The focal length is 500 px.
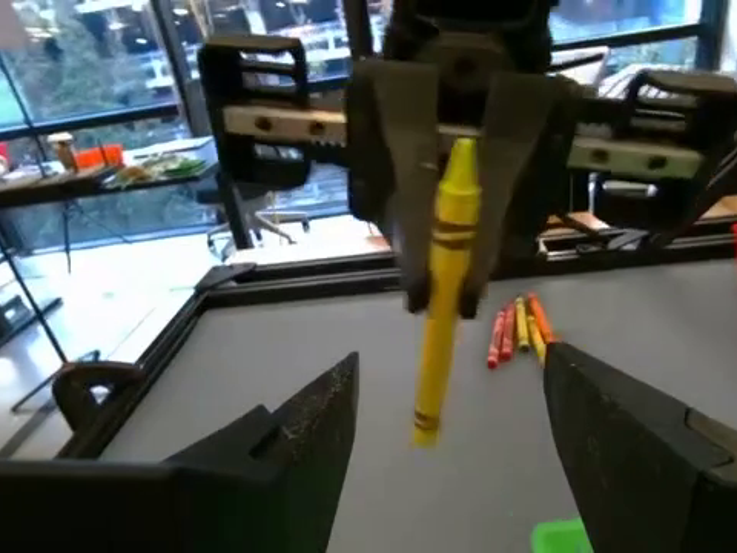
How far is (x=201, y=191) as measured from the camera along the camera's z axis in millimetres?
2834

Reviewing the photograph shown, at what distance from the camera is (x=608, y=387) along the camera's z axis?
78 mm

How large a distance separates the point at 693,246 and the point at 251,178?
0.488 meters

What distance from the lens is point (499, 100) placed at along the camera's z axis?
15.2 centimetres

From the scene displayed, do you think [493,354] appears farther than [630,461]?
Yes

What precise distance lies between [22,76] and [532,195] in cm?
383.3

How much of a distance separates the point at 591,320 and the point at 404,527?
262 millimetres

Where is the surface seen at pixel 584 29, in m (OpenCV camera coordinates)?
(1.262, -1.441, 2.834)

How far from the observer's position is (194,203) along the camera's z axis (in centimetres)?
336.3

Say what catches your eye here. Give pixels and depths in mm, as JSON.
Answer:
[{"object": "yellow crayon", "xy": [442, 292], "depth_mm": 117}]

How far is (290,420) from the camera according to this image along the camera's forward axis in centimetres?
7.1

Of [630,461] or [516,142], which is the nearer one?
[630,461]

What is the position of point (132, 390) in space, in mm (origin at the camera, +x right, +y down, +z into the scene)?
(-208, 102, 449)

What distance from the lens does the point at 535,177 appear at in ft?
0.508

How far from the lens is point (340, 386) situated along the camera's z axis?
8.5 centimetres

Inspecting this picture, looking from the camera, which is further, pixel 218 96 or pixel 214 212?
pixel 214 212

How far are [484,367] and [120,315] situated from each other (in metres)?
2.562

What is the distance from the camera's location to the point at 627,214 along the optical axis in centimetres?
19.5
